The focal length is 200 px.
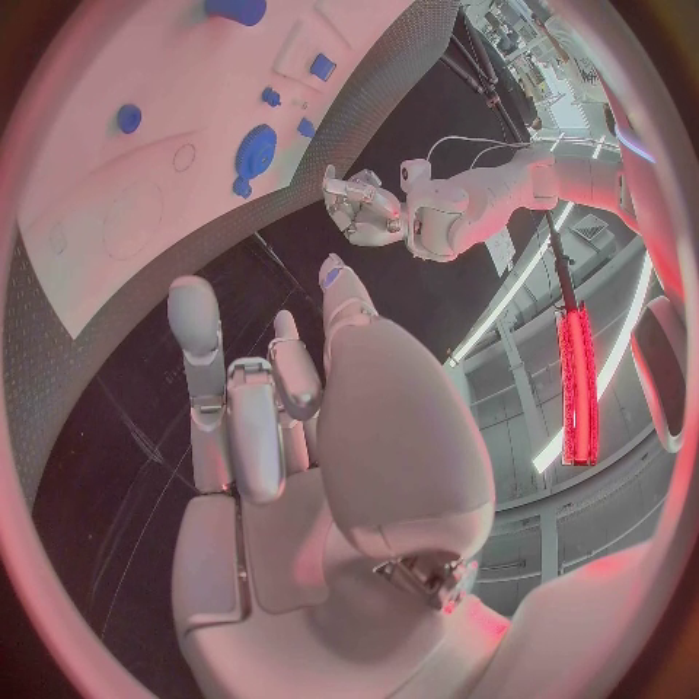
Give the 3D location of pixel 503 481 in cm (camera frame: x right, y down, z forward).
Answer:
(203.2, 135.6, 178.7)

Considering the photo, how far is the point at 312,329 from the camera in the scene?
3.077 ft

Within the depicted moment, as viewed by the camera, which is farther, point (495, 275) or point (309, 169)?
point (495, 275)

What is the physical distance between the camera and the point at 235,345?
0.709m

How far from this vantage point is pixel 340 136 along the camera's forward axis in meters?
0.351

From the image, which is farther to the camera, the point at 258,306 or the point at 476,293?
the point at 476,293

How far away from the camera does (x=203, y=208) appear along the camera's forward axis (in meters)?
0.176

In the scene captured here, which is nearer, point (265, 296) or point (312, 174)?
point (312, 174)

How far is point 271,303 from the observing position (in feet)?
2.747

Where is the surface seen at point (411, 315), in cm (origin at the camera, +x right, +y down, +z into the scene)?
(38.6, -15.2, 107.0)

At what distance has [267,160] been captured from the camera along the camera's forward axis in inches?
7.63

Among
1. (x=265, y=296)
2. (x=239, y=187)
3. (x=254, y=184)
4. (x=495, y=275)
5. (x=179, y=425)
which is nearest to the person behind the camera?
(x=239, y=187)

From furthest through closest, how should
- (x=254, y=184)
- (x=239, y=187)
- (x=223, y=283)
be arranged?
(x=223, y=283), (x=254, y=184), (x=239, y=187)

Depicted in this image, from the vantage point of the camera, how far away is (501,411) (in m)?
2.237

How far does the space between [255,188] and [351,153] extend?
41.9 cm

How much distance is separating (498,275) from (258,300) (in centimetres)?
138.7

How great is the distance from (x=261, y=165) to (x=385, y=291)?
35.38 inches

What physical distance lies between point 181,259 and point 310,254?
78.2cm

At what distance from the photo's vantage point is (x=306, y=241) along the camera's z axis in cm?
91.5

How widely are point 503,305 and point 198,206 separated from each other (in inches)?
110.92

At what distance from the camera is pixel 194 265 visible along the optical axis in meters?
0.236

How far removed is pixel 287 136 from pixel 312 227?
0.722m

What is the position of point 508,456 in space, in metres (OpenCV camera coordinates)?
(2.192, 1.148, 1.901)
